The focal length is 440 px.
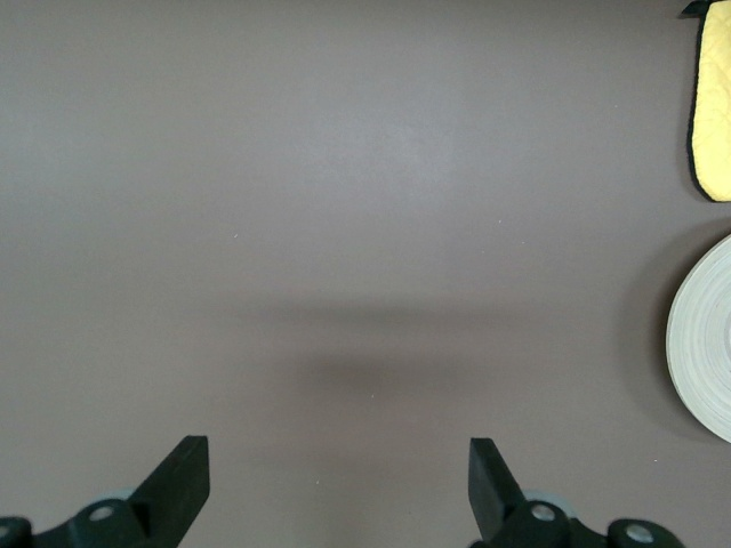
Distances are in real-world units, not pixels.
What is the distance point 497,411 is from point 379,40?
1.618 feet

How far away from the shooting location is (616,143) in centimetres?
53.2

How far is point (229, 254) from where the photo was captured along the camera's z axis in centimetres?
57.9

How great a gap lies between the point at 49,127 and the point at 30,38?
0.108m

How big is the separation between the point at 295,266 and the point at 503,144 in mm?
302

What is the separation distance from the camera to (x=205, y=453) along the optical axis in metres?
0.151

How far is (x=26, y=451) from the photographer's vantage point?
2.089 ft

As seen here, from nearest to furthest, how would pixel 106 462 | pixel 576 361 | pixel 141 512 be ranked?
pixel 141 512, pixel 576 361, pixel 106 462

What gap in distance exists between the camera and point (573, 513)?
59.3 cm

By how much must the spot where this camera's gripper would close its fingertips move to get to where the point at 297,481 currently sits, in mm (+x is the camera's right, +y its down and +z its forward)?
(-90, 222, 454)

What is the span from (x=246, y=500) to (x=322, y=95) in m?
0.562

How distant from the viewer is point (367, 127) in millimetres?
546

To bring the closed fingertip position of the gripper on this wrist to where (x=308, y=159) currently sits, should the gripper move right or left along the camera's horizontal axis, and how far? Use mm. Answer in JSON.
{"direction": "left", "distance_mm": 65}

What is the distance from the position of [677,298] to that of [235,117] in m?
0.585

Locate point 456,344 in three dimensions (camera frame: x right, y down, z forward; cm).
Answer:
(11.4, 8.5, 57.7)

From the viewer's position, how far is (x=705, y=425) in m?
0.542

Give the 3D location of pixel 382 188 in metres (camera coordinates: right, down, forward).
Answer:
(0.016, -0.113, 0.556)

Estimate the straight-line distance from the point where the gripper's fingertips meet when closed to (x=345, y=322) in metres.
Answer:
0.419

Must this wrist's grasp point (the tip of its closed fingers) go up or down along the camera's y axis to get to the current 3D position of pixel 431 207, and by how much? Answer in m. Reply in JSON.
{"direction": "up", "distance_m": 0.152}

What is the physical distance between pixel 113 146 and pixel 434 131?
41.2 centimetres

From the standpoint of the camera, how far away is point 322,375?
0.594 m

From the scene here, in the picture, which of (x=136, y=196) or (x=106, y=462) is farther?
(x=106, y=462)

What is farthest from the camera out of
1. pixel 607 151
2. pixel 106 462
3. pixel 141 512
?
pixel 106 462

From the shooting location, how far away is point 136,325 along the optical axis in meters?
0.600

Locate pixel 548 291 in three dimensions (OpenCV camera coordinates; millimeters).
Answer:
(228, 16, 561)

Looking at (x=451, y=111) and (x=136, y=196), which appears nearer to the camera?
(x=451, y=111)

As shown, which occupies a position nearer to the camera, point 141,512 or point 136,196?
point 141,512
